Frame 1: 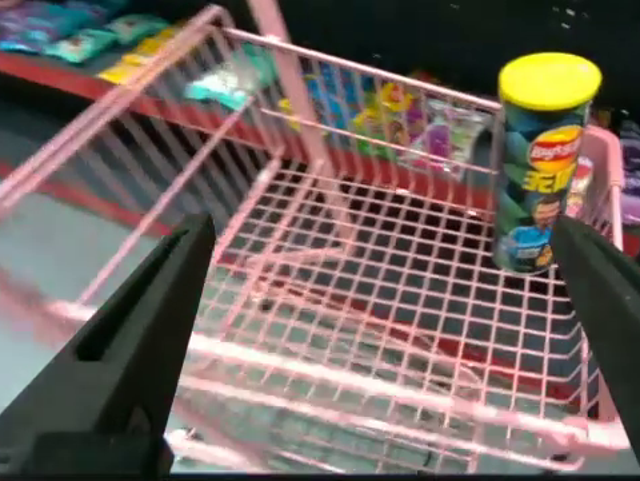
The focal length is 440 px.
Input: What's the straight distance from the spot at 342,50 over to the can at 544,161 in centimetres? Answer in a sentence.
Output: The vector from the spot at 342,50 to the can at 544,161 has a length of 66.5 centimeters.
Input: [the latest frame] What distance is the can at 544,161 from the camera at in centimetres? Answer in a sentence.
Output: The can at 544,161 is at a depth of 34.2 centimeters.
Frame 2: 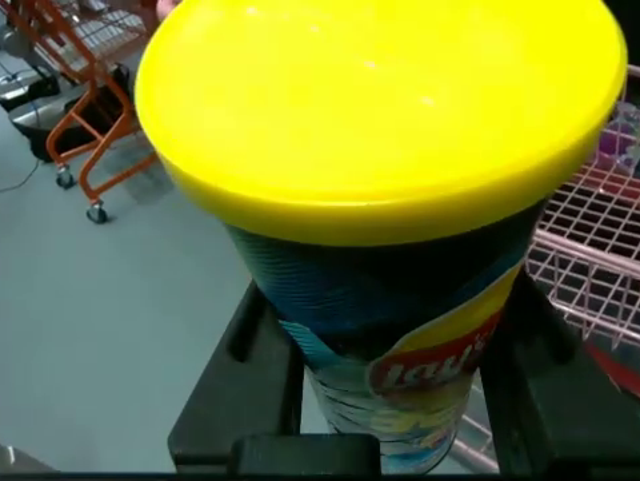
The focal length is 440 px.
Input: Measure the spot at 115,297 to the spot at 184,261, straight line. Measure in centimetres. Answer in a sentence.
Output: A straight line from the spot at 115,297 to the spot at 184,261 would be 23.7 centimeters long.
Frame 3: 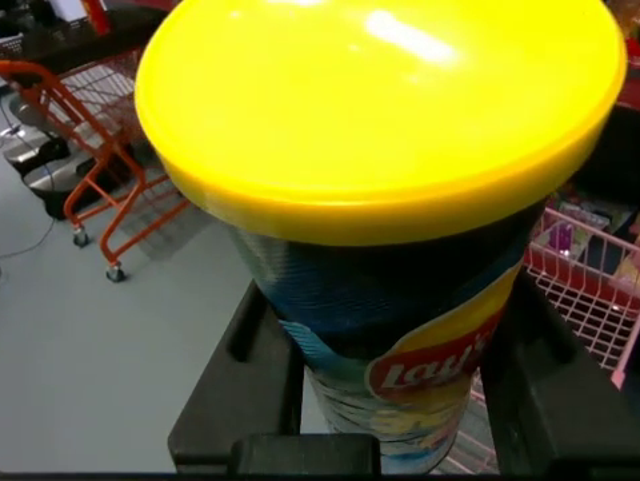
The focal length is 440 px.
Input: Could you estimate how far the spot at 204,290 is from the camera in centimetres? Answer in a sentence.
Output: The spot at 204,290 has a depth from the camera of 174.2 centimeters.
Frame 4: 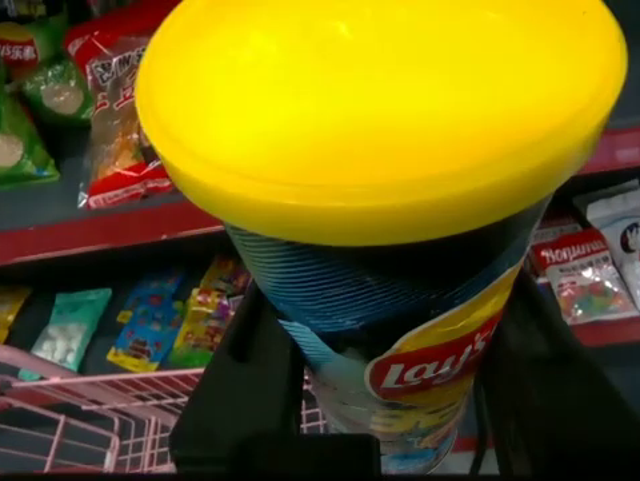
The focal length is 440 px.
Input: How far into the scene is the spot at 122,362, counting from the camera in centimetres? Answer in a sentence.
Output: The range from the camera to the spot at 122,362 is 85.6 centimeters.
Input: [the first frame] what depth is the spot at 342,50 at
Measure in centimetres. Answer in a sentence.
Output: In camera coordinates, the spot at 342,50 has a depth of 90.4 centimeters.
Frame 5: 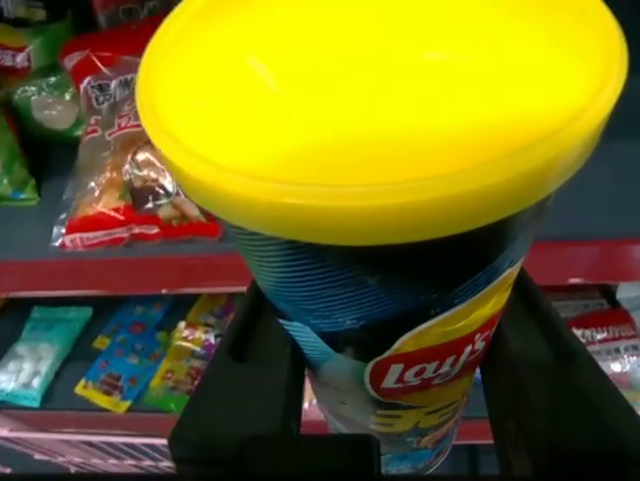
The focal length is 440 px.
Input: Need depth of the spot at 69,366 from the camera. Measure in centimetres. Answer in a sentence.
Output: In this image, the depth of the spot at 69,366 is roughly 85.0 centimeters.
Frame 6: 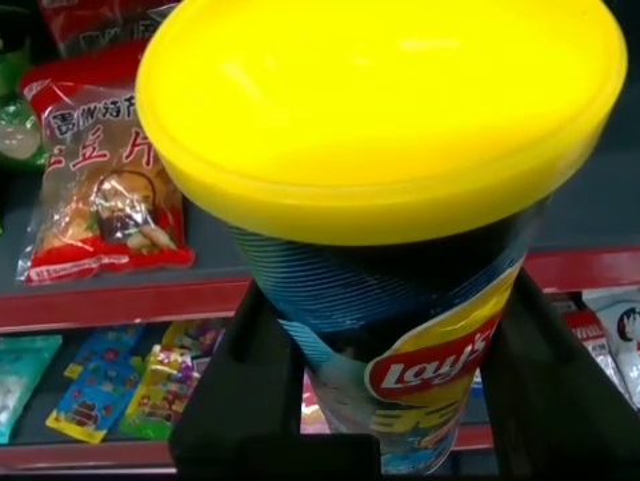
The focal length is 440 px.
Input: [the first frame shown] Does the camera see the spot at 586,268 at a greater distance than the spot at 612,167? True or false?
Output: False
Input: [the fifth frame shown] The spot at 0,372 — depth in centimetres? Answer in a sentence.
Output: Along the camera's viewing axis, the spot at 0,372 is 84.8 centimeters out.
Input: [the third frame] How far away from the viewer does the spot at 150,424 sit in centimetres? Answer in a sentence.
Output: The depth of the spot at 150,424 is 139.0 centimeters.
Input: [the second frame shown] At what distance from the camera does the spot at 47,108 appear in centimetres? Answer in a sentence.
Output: Measured from the camera, the spot at 47,108 is 210.6 centimeters away.
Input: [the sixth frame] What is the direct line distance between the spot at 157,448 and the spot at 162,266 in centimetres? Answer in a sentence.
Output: As the crow flies, the spot at 157,448 to the spot at 162,266 is 46.0 centimeters.
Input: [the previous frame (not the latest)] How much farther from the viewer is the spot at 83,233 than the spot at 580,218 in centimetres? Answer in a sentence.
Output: The extra depth of the spot at 83,233 over the spot at 580,218 is 8.9 centimeters.
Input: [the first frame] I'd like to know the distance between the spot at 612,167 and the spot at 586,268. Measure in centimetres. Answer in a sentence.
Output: The spot at 612,167 and the spot at 586,268 sit about 34.0 centimeters from each other.
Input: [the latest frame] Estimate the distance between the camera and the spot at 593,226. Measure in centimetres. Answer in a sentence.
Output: The distance between the lens and the spot at 593,226 is 38.6 centimeters.
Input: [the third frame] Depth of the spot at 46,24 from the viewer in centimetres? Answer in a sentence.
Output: The distance from the camera to the spot at 46,24 is 195.6 centimeters.
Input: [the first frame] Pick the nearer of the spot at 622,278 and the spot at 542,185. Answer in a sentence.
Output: Between the spot at 622,278 and the spot at 542,185, the one that comes first in depth is the spot at 622,278.
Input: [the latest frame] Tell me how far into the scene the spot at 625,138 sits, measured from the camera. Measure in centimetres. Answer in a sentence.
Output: The camera's distance to the spot at 625,138 comes out to 46.7 centimeters.
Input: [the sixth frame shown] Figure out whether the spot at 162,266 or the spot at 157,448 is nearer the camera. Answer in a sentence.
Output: Of the spot at 157,448 and the spot at 162,266, the lower depth value goes to the spot at 162,266.
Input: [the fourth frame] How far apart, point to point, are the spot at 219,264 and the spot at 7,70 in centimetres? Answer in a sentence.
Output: Taking depth into account, the spot at 219,264 and the spot at 7,70 are 49.1 centimeters apart.
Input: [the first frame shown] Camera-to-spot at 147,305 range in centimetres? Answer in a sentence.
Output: Measured from the camera, the spot at 147,305 is 9.6 centimeters away.
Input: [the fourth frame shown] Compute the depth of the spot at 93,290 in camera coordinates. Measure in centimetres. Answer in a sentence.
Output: The spot at 93,290 has a depth from the camera of 102.1 centimeters.
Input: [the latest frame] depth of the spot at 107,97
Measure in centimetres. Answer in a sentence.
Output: The distance between the lens and the spot at 107,97 is 47.7 centimeters.
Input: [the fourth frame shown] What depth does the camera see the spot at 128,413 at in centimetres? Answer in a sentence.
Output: From the lens, the spot at 128,413 is about 73.7 centimeters away.
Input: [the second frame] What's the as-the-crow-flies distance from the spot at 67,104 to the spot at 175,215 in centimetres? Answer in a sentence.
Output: The straight-line distance between the spot at 67,104 and the spot at 175,215 is 95.1 centimeters.
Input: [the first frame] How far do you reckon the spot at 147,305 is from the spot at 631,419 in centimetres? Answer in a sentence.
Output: A string stretched from the spot at 147,305 to the spot at 631,419 would measure 10.8 centimeters.
